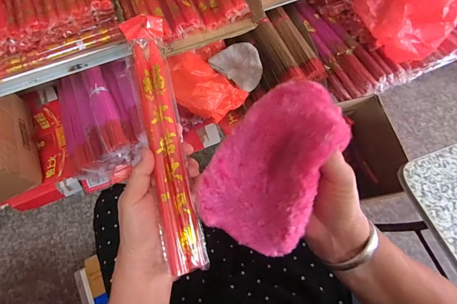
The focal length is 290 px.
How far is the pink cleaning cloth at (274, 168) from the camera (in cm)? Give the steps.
Edges: (312, 81), (235, 240)
True size ≈ 15.3 cm
Apparent size = √((312 - 235)² + (240 - 81)²) = 177 px
Depth = focal length · true size / apparent size = 290 · 15.3 / 177 = 25.1 cm
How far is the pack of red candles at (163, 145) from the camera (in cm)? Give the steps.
Edges: (139, 15), (190, 272)
True size ≈ 28.8 cm
Apparent size = √((190 - 139)² + (272 - 15)²) = 262 px
Depth = focal length · true size / apparent size = 290 · 28.8 / 262 = 31.9 cm
